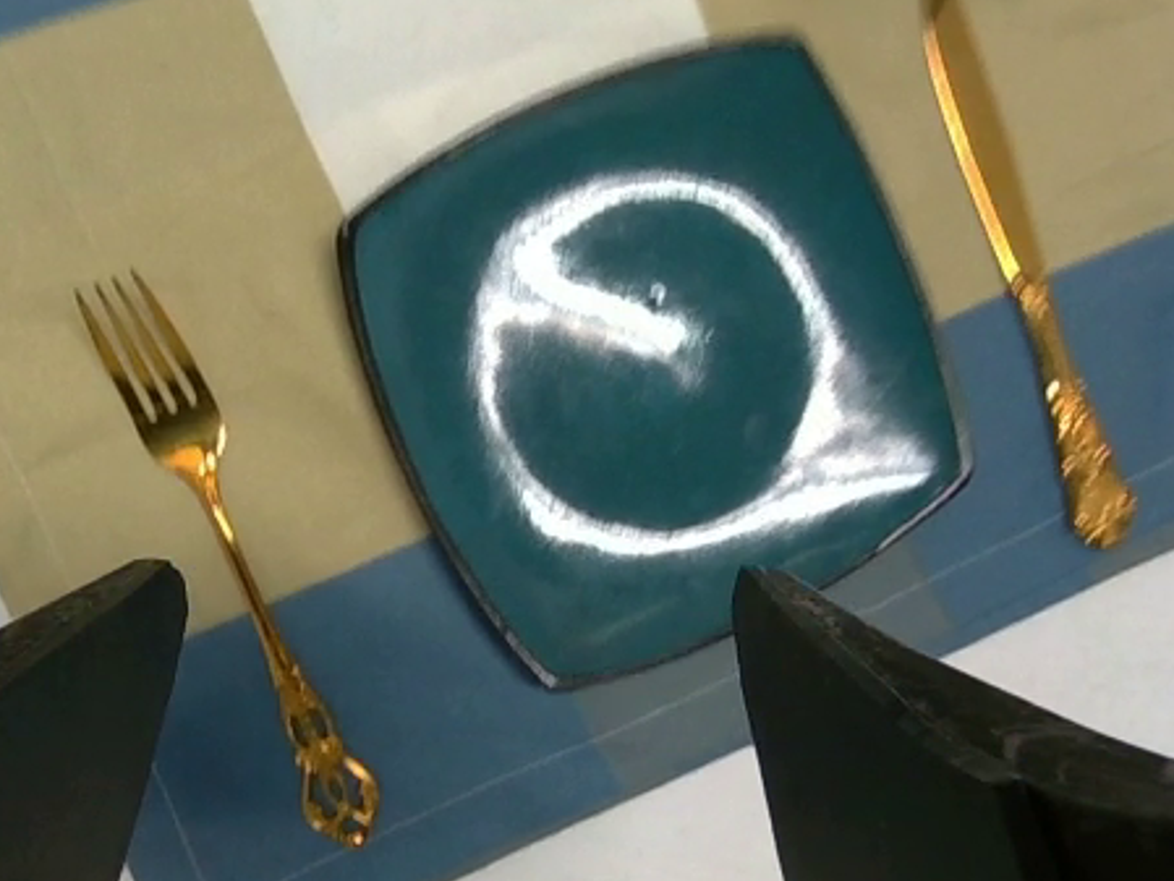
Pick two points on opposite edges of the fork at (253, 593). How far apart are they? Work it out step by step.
Actual size ≈ 20.4 cm
Endpoints: (113, 280), (363, 839)
Size in the image = √((363 - 113)² + (839 - 280)²) = 612 px
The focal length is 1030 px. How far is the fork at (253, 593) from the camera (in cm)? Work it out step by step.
Depth = focal length × actual size / size in the image = 1030 × 20.4 / 612 = 34.3 cm
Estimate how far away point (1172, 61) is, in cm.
37.7
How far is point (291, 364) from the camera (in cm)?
33.7
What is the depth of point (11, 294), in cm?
32.4
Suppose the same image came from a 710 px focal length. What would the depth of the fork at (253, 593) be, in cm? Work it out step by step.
Depth = focal length × actual size / size in the image = 710 × 20.4 / 612 = 23.7 cm
